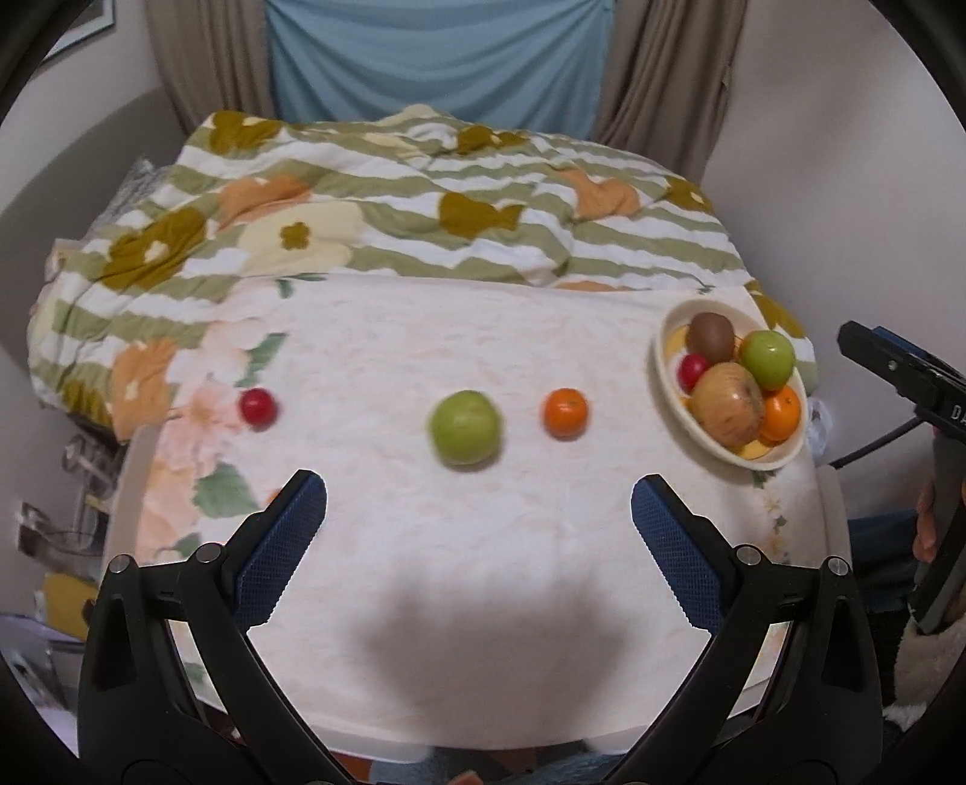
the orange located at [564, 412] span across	3.6 cm.
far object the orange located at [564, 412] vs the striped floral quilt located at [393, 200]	The striped floral quilt.
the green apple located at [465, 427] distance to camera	24.4 cm.
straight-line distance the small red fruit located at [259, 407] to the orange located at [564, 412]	24.0 cm.
